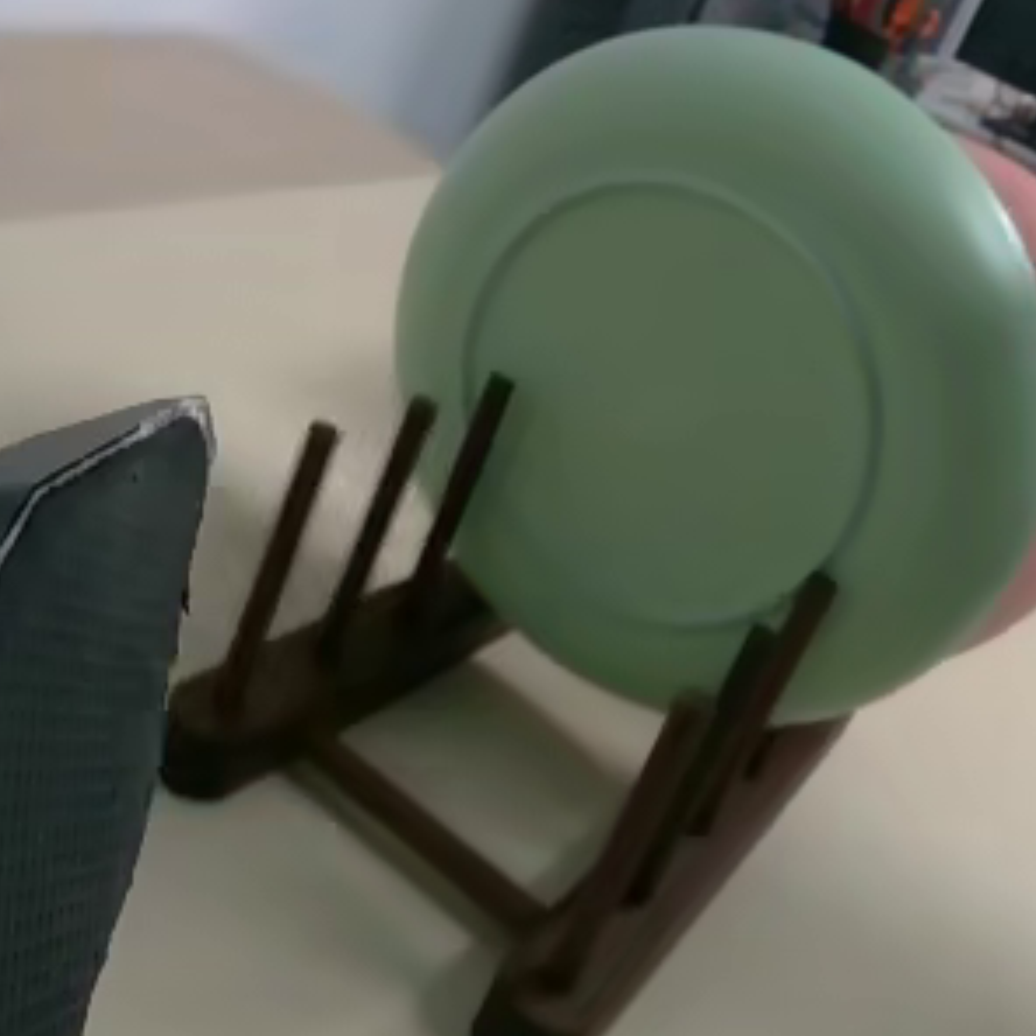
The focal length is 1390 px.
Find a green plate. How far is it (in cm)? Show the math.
Pixel: (743, 281)
Edges: (726, 29), (726, 666)
Apparent span = 666 - 29 = 637 px
Physical span ≈ 16.1 cm
Depth = focal length × physical span / apparent span = 1390 × 16.1 / 637 = 35.1 cm
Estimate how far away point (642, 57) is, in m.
0.338
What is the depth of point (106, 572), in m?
0.083
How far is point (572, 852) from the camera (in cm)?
35.6
